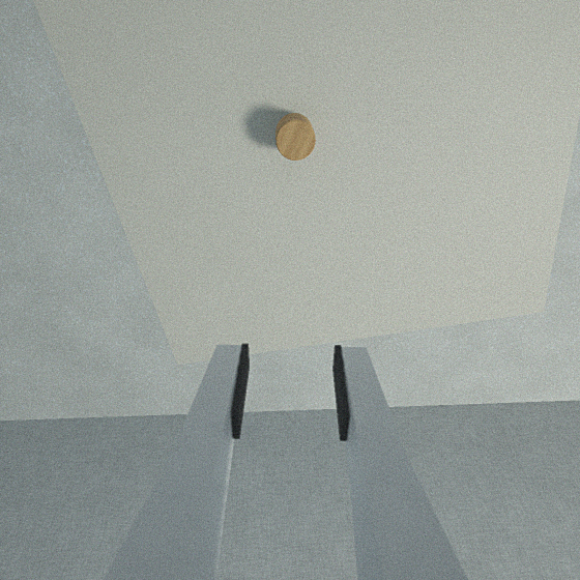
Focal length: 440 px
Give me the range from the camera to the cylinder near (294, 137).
About 34.4 centimeters.
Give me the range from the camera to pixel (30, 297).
About 44.9 centimeters.
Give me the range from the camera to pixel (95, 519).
About 61.3 centimeters.
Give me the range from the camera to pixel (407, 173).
About 39.2 centimeters.
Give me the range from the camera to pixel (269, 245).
About 42.6 centimeters.
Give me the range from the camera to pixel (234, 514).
About 61.7 centimeters.
